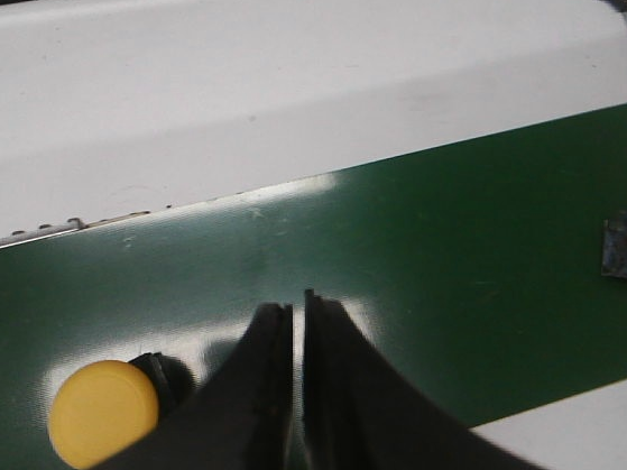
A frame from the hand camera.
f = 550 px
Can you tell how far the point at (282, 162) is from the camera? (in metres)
0.367 meters

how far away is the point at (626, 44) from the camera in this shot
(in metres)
0.413 meters

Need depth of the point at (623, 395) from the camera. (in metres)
0.358 meters

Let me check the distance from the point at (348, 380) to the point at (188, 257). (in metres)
0.210 meters

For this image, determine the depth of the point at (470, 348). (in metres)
0.286 meters

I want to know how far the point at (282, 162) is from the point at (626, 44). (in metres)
0.273 meters

